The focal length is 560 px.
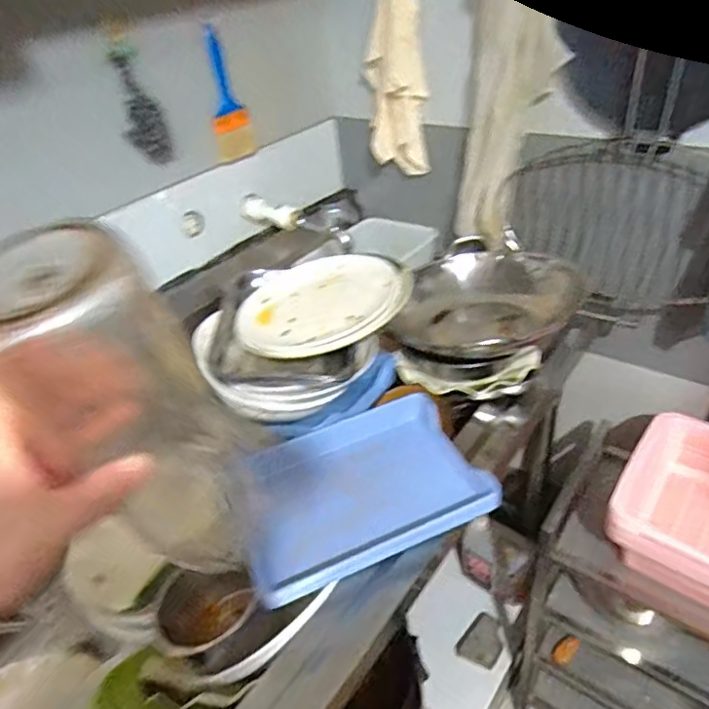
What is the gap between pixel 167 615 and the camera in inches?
27.02

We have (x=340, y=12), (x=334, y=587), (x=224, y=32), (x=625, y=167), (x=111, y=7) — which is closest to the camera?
(x=334, y=587)

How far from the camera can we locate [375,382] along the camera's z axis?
0.86 meters

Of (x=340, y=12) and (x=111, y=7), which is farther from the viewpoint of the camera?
(x=340, y=12)

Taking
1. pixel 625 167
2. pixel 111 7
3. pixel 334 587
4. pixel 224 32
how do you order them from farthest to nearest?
pixel 224 32 > pixel 625 167 > pixel 111 7 > pixel 334 587

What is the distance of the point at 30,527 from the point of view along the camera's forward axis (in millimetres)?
270

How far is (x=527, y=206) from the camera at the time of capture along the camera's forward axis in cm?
104.9

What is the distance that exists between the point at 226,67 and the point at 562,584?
3.891ft

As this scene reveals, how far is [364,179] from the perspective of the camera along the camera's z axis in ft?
4.36

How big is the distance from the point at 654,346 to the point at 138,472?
3.430ft

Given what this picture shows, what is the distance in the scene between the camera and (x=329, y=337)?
0.81 metres

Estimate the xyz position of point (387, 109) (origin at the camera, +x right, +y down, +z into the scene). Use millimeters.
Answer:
(65, -488, 1124)

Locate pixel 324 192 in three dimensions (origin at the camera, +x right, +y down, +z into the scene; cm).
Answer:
(-7.0, -38.2, 133.0)

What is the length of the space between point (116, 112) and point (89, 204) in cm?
14.9

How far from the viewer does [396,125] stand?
3.757 ft

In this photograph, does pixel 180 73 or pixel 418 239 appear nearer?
pixel 180 73

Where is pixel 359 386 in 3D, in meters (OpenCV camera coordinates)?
(0.008, 0.048, 0.856)

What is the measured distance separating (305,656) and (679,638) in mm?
859

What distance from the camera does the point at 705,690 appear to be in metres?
1.04

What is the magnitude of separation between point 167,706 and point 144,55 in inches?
35.68

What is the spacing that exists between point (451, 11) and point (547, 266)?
512 mm

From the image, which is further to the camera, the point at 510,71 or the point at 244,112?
the point at 244,112

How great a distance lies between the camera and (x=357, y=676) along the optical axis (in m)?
0.56
